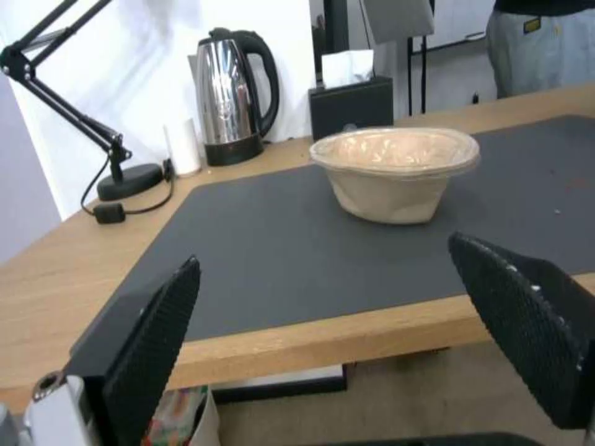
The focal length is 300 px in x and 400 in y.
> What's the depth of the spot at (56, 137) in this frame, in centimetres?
81.6
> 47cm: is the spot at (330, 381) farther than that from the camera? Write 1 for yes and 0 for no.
1
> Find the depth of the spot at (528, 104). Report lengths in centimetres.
67.2
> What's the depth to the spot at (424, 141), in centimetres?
37.5
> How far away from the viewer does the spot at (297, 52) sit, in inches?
29.3
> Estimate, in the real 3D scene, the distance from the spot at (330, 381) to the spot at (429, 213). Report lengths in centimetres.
90.0
